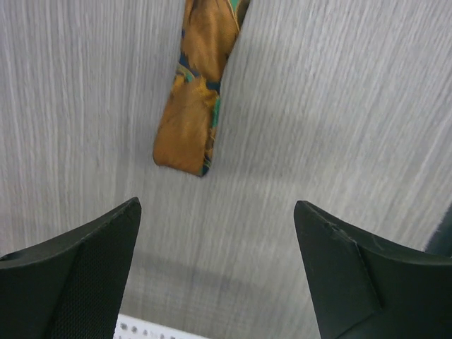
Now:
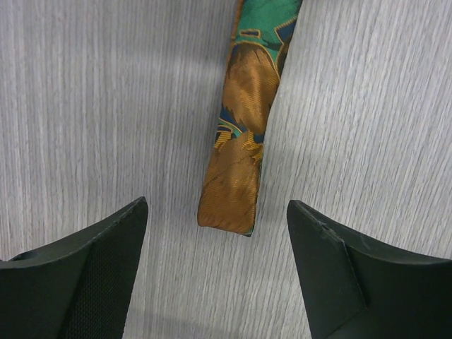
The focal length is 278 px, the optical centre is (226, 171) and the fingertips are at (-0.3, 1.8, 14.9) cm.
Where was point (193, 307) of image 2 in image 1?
[156, 243]
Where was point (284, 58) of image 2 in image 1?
[245, 8]
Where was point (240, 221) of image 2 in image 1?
[190, 161]
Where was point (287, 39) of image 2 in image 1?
out of view
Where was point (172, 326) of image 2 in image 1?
[138, 258]
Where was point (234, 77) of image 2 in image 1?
[193, 22]
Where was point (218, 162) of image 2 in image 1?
[172, 105]
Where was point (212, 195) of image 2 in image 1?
[165, 135]
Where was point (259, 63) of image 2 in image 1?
[218, 9]
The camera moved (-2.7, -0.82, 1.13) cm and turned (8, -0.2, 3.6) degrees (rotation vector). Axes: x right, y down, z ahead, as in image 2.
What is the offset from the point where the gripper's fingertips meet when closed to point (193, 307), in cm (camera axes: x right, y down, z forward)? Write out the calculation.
Match in image 1: (156, 243)
Lens distortion: small
With the camera's turn undone = (156, 243) rotated by (-8, 0.2, -3.6) degrees = (160, 291)
Shift in x = 160 - 193 = -33 px
Pixels from centre = 160 - 226 = -66 px
Depth = (focal length × move right - pixels from centre × move ahead) / shift = (278 × (-2.7) - (-66) × 1.13) / (-33) = (-750.6 - (-74.58)) / (-33) = -676.02 / (-33) = 20.5 cm
Right of the camera = (x - centre x) × depth / focal length = (193 - 226) × 20.5 / 278 = -2.4 cm
Down from the camera = (y - centre y) × depth / focal length = (307 - 171) × 20.5 / 278 = 10.0 cm
Offset = (right, down, depth) - fingertips = (-2.4, 10.0, 20.5) - (-0.3, 1.8, 14.9) = (-2.1, 8.2, 5.6) cm
Would closing now pinch that exact spot? no
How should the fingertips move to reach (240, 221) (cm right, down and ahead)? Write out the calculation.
Match in image 1: (190, 161)
Lens distortion: small
With the camera's turn undone = (190, 161) rotated by (-8, 0.2, -3.6) degrees = (191, 202)
Shift in x = 191 - 240 = -49 px
Pixels from centre = 191 - 226 = -35 px
Depth = (focal length × move right - pixels from centre × move ahead) / shift = (278 × (-2.7) - (-35) × 1.13) / (-49) = (-750.6 - (-39.55)) / (-49) = -711.05 / (-49) = 14.5 cm
Right of the camera = (x - centre x) × depth / focal length = (240 - 226) × 14.5 / 278 = 0.7 cm
Down from the camera = (y - centre y) × depth / focal length = (221 - 171) × 14.5 / 278 = 2.6 cm
Offset = (right, down, depth) - fingertips = (0.7, 2.6, 14.5) - (-0.3, 1.8, 14.9) = (1.0, 0.8, -0.4) cm
Would closing now pinch that exact spot? yes
